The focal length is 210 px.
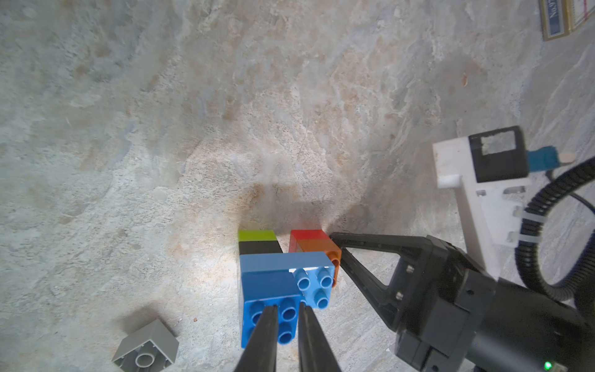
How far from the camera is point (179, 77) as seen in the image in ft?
0.447

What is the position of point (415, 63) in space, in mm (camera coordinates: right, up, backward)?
(109, 107, -179)

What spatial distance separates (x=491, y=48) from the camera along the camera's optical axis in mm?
196

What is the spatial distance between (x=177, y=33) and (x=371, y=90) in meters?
0.147

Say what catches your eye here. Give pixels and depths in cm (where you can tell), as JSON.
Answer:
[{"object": "orange brick", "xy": [316, 247]}, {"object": "long light blue brick", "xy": [284, 261], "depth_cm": 13.8}]

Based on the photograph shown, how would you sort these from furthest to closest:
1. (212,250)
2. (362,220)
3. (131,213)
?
1. (362,220)
2. (212,250)
3. (131,213)

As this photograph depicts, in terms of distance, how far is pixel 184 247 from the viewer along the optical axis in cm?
16.7

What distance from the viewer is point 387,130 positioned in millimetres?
189

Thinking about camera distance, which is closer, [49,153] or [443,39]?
[49,153]

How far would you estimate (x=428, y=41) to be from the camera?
0.177 meters

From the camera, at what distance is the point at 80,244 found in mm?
146

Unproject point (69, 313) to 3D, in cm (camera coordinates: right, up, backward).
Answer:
(-16.6, -8.3, -15.6)

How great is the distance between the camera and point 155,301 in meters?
0.172

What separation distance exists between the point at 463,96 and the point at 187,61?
9.63 inches

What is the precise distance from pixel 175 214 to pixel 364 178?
16.4cm

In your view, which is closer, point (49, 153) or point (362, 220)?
point (49, 153)

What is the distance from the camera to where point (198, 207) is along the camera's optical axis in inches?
6.34

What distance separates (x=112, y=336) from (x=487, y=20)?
1.352 ft
